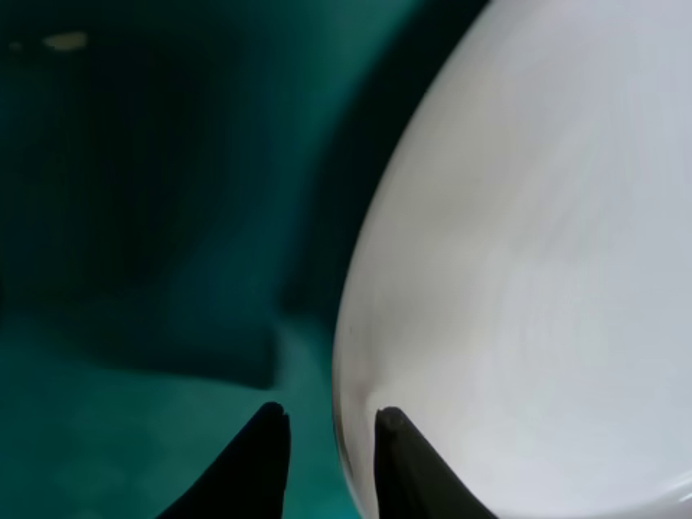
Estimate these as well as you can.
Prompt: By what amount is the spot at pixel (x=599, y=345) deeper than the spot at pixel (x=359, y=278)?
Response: 2.5 cm.

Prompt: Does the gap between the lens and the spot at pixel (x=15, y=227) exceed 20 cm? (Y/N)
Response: N.

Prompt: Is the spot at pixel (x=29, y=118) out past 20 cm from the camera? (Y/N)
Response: N.

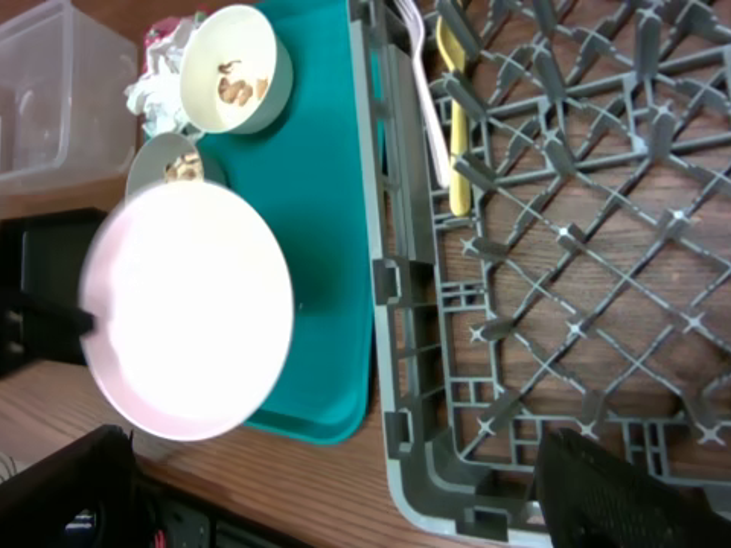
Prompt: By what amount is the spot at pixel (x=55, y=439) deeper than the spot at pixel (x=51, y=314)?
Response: 30.5 cm.

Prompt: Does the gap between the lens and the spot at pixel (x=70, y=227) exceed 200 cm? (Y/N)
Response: N.

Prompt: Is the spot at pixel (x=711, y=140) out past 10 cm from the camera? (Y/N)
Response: Y.

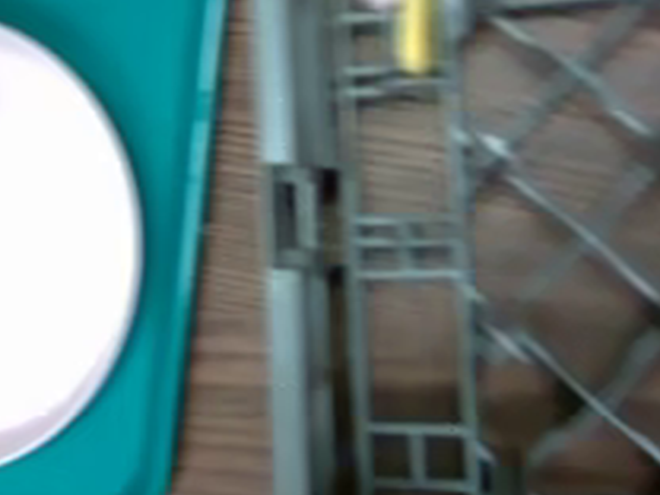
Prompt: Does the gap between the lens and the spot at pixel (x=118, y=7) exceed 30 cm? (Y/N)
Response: Y.

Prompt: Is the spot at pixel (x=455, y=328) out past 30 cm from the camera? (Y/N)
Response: Y.

